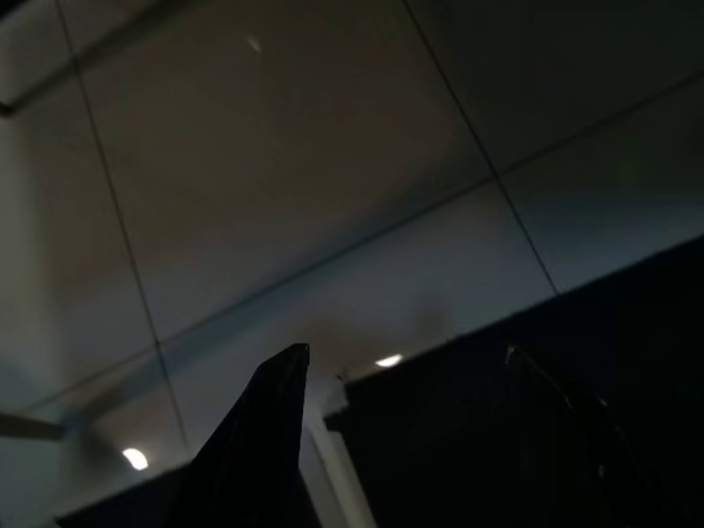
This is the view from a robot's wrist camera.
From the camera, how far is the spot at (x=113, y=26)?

Roughly 88.8 cm

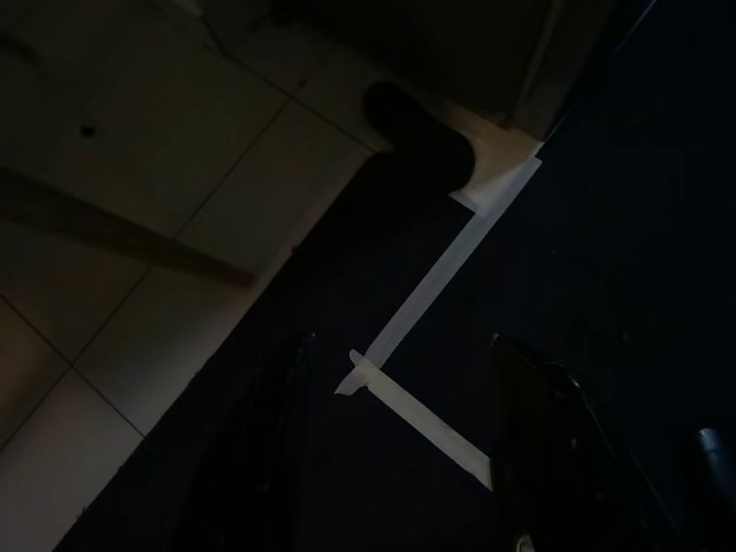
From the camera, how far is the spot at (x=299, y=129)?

Roughly 67.2 cm

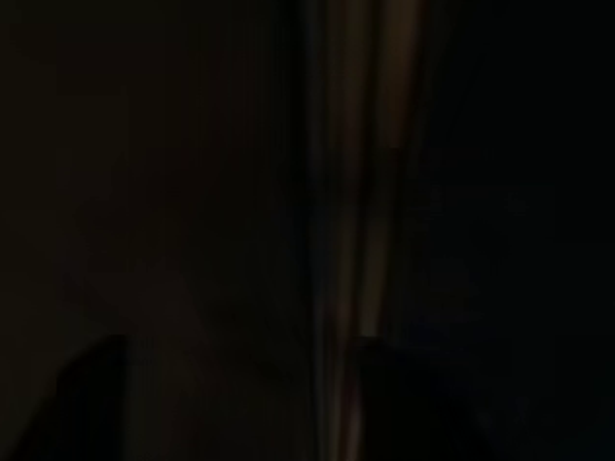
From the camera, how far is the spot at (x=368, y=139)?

Roughly 9.9 cm

